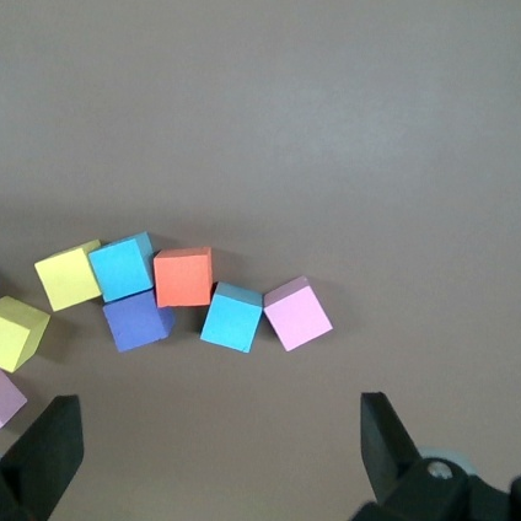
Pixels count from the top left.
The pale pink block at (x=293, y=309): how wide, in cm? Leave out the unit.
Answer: 6.0
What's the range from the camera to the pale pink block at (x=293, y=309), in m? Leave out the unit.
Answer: 0.548
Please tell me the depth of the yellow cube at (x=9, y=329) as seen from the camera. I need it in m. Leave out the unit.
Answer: 0.554
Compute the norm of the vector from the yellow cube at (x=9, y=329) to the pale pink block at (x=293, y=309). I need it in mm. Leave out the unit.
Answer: 333
